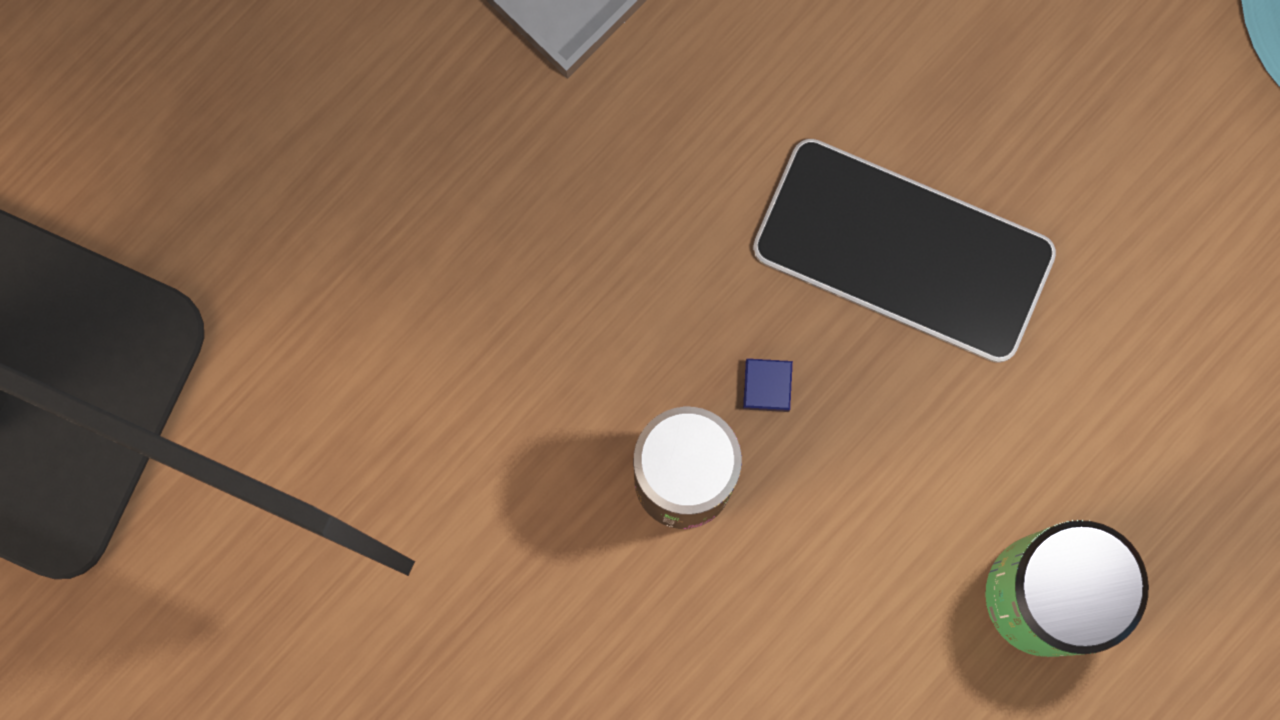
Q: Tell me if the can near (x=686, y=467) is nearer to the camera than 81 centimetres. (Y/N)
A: N
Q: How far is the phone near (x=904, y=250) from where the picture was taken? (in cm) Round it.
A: 144 centimetres
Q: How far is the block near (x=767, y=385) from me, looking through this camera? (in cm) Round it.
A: 143 centimetres
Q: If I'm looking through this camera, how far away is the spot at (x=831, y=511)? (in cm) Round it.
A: 143 centimetres
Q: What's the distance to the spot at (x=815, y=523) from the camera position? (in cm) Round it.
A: 143 centimetres
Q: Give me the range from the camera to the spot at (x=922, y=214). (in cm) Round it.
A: 144 centimetres
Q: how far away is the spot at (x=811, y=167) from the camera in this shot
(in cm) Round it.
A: 144 centimetres
